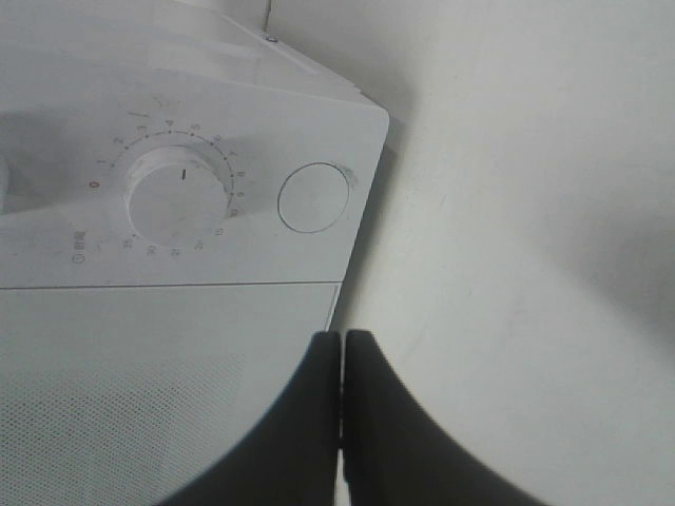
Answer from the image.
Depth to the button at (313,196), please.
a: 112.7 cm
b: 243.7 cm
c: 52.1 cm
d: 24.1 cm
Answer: d: 24.1 cm
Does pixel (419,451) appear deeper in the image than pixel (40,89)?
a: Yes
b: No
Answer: b: No
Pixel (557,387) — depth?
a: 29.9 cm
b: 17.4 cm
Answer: b: 17.4 cm
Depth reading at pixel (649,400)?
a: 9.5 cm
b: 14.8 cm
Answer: b: 14.8 cm
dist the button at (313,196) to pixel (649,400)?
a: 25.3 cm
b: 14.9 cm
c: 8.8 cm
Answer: b: 14.9 cm
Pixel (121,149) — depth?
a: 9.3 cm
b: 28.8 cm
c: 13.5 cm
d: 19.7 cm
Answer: d: 19.7 cm
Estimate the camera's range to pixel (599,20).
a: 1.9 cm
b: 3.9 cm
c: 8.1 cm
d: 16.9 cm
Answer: d: 16.9 cm
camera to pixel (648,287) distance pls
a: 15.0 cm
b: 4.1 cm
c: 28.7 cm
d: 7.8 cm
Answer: a: 15.0 cm
